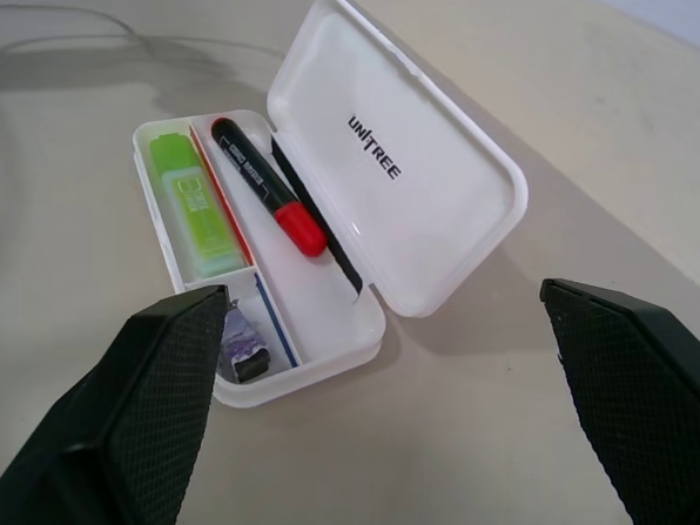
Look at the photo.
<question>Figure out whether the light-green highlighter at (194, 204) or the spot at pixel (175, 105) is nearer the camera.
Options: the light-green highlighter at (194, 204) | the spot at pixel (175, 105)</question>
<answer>the light-green highlighter at (194, 204)</answer>
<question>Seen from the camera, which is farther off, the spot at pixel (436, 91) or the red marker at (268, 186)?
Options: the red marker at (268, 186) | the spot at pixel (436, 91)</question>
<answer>the red marker at (268, 186)</answer>
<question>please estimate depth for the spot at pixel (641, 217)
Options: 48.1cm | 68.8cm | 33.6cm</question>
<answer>33.6cm</answer>
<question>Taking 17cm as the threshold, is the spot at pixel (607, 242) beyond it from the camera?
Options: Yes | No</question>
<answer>Yes</answer>
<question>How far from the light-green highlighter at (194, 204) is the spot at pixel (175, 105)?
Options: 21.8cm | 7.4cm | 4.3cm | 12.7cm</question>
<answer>12.7cm</answer>
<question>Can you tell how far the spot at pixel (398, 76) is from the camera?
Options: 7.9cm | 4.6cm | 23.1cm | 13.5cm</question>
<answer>23.1cm</answer>
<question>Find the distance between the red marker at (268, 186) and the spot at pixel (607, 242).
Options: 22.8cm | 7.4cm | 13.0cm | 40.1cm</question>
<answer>22.8cm</answer>
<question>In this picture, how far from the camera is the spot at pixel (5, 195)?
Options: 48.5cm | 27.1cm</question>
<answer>27.1cm</answer>
